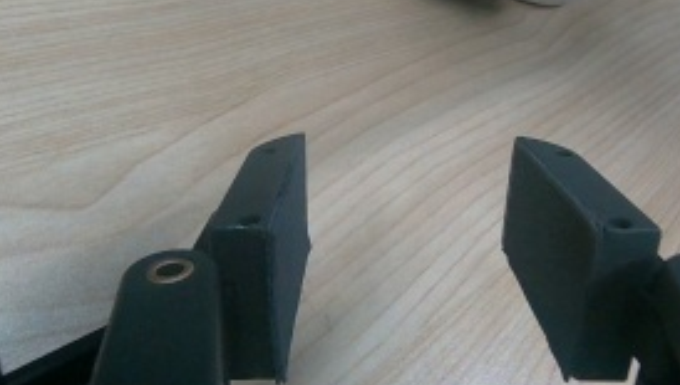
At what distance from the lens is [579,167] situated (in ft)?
0.29

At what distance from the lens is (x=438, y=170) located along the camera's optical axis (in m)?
0.18

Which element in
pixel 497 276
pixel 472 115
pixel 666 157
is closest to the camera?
pixel 497 276

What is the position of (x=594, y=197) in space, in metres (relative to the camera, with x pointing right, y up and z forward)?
(0.038, -0.001, 0.080)

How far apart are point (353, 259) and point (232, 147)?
0.05m

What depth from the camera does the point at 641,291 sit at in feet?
0.24

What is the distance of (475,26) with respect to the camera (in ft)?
0.78

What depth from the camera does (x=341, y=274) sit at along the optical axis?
0.15 m

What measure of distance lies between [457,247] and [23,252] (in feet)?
0.38

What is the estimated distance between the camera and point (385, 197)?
0.548 feet

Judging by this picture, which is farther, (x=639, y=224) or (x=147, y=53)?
(x=147, y=53)

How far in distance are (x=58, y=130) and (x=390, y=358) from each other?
0.10 m

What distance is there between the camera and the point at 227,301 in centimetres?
7.7

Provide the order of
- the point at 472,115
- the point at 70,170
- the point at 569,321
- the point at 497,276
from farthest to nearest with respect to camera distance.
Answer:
the point at 472,115, the point at 497,276, the point at 70,170, the point at 569,321

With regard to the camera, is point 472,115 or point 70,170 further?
point 472,115

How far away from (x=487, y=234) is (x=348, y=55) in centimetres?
8.2

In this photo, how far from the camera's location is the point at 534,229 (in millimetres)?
93

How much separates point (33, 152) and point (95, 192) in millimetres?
19

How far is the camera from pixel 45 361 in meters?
0.07

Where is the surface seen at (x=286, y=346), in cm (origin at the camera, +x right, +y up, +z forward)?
(-0.8, -2.4, 8.6)

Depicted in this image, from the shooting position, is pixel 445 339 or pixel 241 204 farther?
pixel 445 339

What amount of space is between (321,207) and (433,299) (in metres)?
0.04

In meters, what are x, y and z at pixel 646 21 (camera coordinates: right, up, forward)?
(0.183, 0.102, 0.307)
